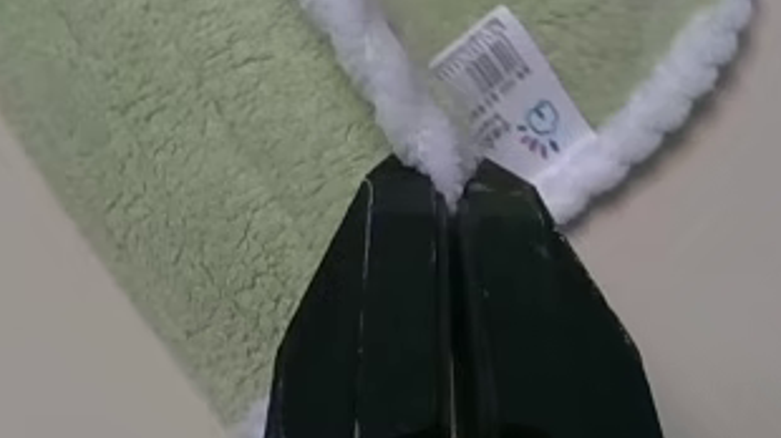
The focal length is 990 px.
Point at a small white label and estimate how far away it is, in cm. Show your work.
Pixel: (510, 81)
Endpoints: (464, 34), (550, 165)
Size in pixels = √((550 - 464)² + (165 - 34)²) = 157 px
Physical size ≈ 2.7 cm
Depth = focal length × physical size / size in pixels = 990 × 2.7 / 157 = 17.0 cm
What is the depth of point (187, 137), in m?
0.160
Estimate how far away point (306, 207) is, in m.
0.153
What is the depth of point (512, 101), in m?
0.165
